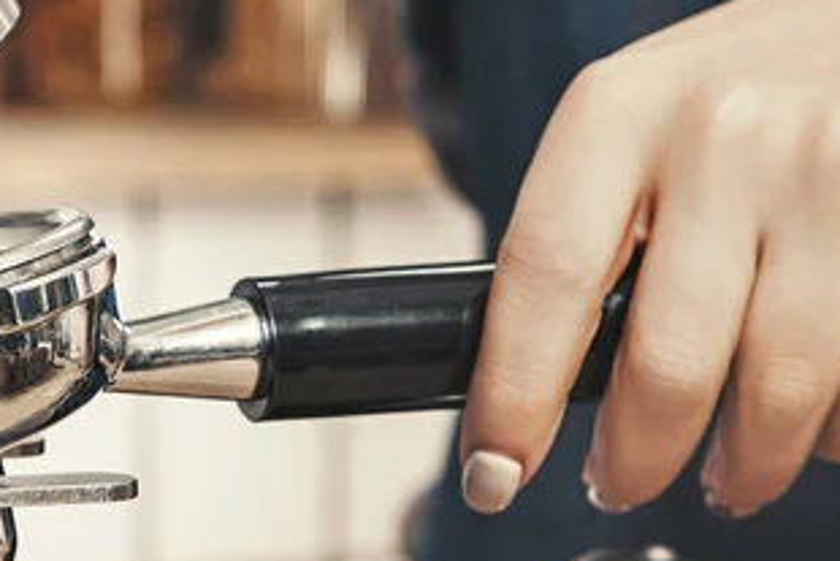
From the look of it, the black portafilter handle at (391, 340) is 560 millimeters from the camera.
To fit around the black portafilter handle at (391, 340), the fingers should spread 25 millimeters.
